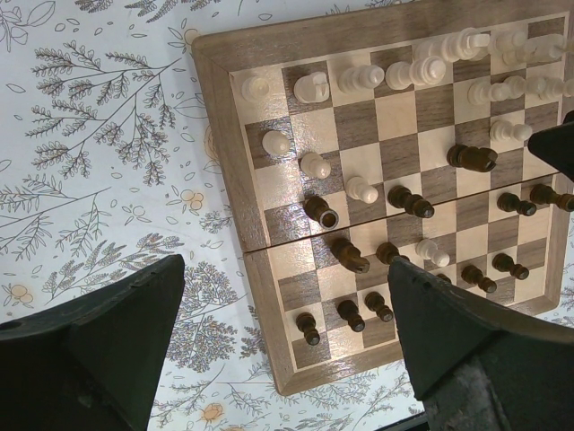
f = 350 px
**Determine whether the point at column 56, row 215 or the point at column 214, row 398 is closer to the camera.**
The point at column 56, row 215

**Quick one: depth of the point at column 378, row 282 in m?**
0.289m

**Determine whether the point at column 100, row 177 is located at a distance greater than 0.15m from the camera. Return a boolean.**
True

